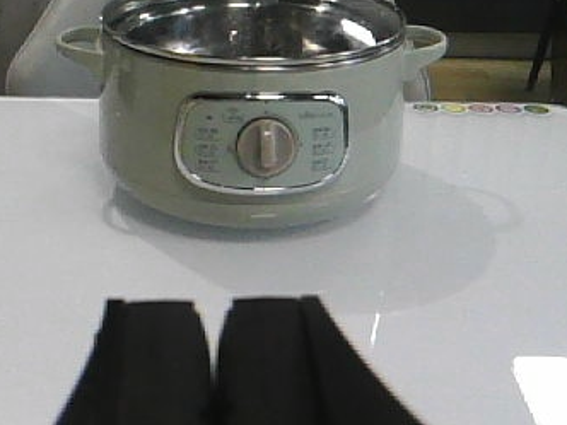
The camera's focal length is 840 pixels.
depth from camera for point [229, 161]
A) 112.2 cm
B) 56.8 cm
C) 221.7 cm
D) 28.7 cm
B
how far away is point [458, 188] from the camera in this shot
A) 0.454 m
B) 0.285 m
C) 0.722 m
C
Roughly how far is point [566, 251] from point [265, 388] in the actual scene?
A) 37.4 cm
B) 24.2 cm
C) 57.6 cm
C
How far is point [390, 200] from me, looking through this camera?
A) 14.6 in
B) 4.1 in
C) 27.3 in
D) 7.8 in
C
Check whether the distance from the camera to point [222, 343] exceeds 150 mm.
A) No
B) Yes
A
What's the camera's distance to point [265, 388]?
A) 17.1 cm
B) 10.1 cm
B
